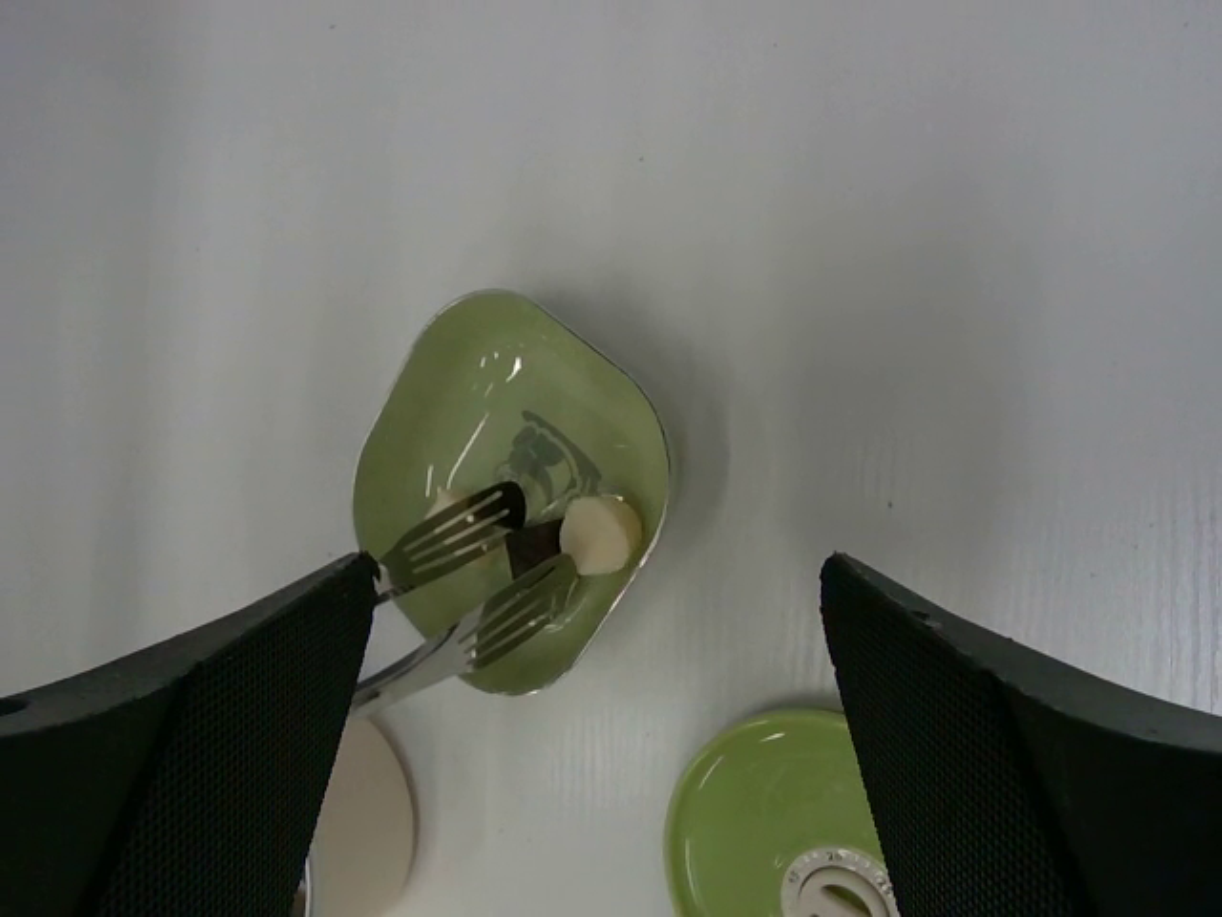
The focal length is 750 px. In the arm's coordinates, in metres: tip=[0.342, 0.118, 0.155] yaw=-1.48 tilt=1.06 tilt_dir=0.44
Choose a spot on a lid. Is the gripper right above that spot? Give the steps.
Lid: at (764, 833)
Spot straight below the gripper: (798, 552)
Offset right in the picture ≈ -0.013 m
Offset up in the picture ≈ -0.099 m
Picture right, in the arm's axes = (cos(yaw), sin(yaw)) = (cos(-1.48), sin(-1.48)) = (0.091, -0.996)
Picture up, in the arm's axes = (-sin(yaw), cos(yaw)) = (0.996, 0.091)
Move = offset right × picture right + offset up × picture up = -0.013 × (0.091, -0.996) + (-0.099) × (0.996, 0.091) = (-0.100, 0.004) m
Goal = tip + move = (0.342, 0.118) + (-0.100, 0.004) = (0.242, 0.122) m
Distance to move = √((-0.100)² + 0.004²) = 0.100 m
Lined up (within 0.02 m)? 0.100 ≥ 0.02, so no
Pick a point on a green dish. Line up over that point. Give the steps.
Green dish: at (497, 383)
Spot straight below the gripper: (798, 552)
Offset right in the picture ≈ -0.132 m
Offset up in the picture ≈ 0.073 m
Picture right, in the arm's axes = (cos(yaw), sin(yaw)) = (cos(-1.48), sin(-1.48)) = (0.091, -0.996)
Picture up, in the arm's axes = (-sin(yaw), cos(yaw)) = (0.996, 0.091)
Move = offset right × picture right + offset up × picture up = -0.132 × (0.091, -0.996) + 0.073 × (0.996, 0.091) = (0.061, 0.138) m
Goal = tip + move = (0.342, 0.118) + (0.061, 0.138) = (0.403, 0.256) m
Distance to move = √(0.061² + 0.138²) = 0.151 m
Lined up before the move (within 0.02 m)? 0.151 ≥ 0.02, so no
